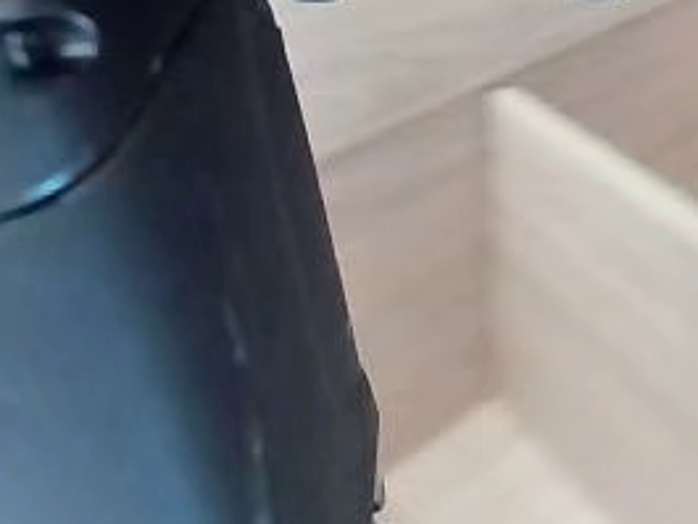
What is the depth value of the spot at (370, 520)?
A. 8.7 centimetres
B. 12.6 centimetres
A.
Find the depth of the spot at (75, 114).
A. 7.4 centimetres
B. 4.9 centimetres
B.
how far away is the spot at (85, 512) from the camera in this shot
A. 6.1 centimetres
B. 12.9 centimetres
A.
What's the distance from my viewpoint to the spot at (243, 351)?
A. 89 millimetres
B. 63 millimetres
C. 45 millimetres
B.
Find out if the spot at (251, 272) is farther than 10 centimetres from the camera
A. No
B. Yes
A.
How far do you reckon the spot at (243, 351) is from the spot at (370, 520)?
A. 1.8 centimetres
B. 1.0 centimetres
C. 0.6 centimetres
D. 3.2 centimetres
D.
